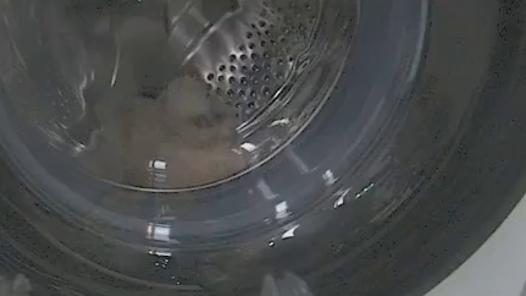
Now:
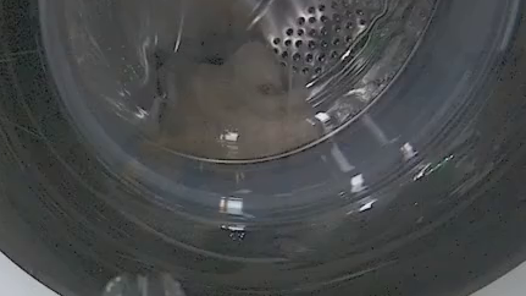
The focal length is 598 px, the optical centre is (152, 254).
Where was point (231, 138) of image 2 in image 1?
[159, 166]
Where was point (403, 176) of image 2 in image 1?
[324, 202]
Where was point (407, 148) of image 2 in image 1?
[328, 175]
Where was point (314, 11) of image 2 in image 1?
[244, 49]
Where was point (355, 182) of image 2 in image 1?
[279, 209]
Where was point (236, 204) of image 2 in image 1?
[163, 230]
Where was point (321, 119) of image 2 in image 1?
[247, 148]
